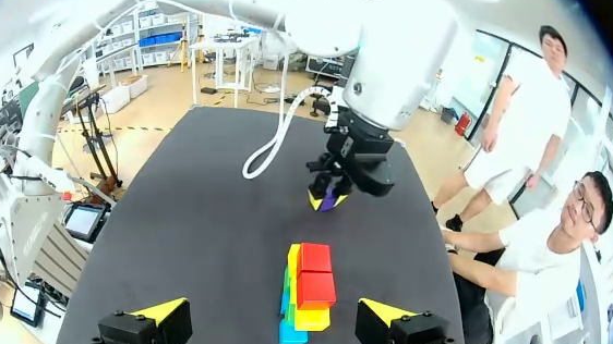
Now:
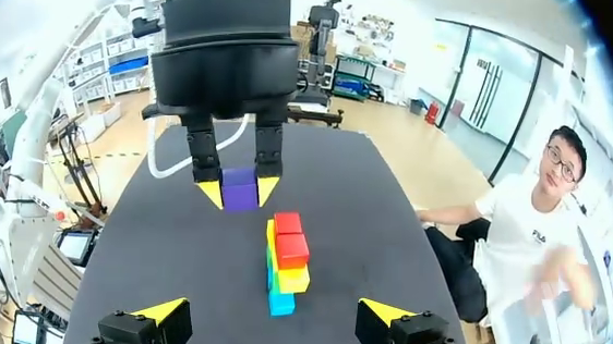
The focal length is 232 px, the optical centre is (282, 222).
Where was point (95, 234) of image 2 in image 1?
[106, 211]
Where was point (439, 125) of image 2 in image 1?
[468, 137]
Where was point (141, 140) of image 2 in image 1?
[165, 116]
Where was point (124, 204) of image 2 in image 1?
[134, 192]
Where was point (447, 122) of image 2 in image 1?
[477, 135]
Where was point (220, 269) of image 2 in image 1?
[231, 284]
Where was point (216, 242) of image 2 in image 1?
[230, 252]
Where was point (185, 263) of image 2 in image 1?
[193, 273]
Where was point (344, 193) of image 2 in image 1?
[374, 209]
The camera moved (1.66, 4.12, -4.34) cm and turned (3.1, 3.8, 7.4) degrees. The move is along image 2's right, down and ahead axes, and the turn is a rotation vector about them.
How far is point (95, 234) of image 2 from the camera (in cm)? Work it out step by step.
In image 1: (106, 211)
Lens distortion: too large to triangulate
Depth ≈ 78.0 cm
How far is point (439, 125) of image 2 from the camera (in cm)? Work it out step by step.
In image 1: (468, 137)
Lens distortion: too large to triangulate
Depth ≈ 318.4 cm
